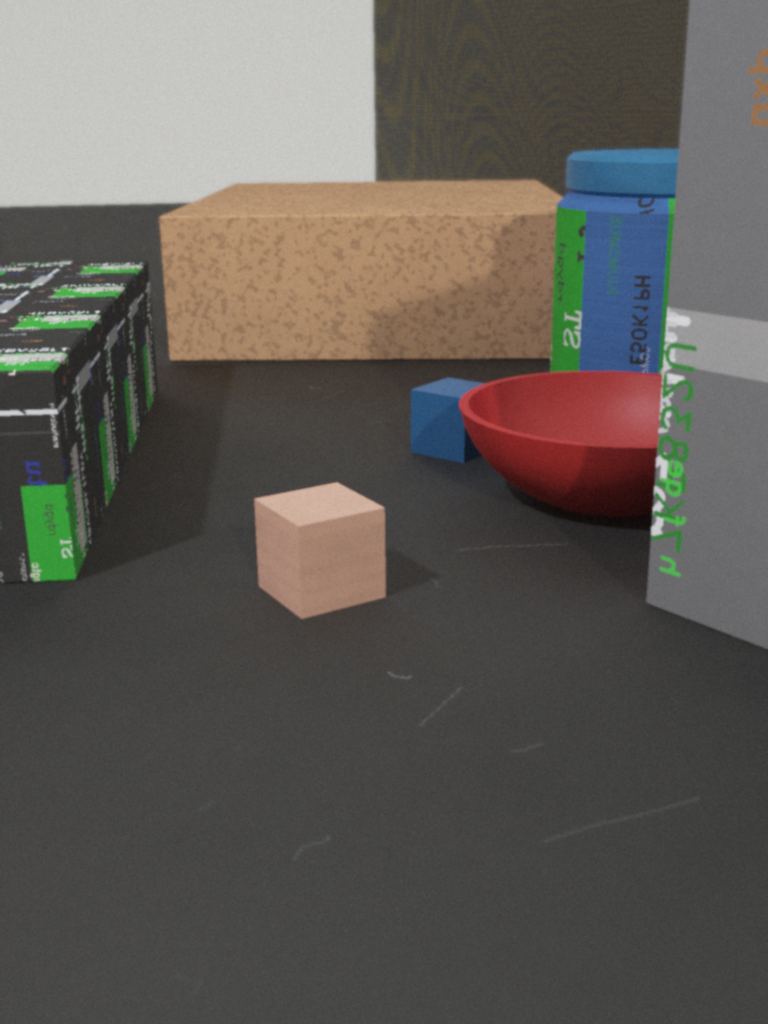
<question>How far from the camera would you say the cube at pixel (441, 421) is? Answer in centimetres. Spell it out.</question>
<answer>Forty-two centimetres.</answer>
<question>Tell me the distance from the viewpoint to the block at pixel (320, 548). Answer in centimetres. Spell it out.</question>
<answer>Twenty-nine centimetres.</answer>
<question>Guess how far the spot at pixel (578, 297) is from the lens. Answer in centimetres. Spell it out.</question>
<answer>Forty-six centimetres.</answer>
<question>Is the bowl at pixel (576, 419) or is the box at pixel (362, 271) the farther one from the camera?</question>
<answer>The box.</answer>
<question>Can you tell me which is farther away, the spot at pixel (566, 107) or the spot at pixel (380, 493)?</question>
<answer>The spot at pixel (566, 107).</answer>
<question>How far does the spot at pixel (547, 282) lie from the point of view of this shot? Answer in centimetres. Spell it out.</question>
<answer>Fifty-seven centimetres.</answer>
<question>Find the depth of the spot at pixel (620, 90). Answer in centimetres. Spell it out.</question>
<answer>Four hundred forty-five centimetres.</answer>
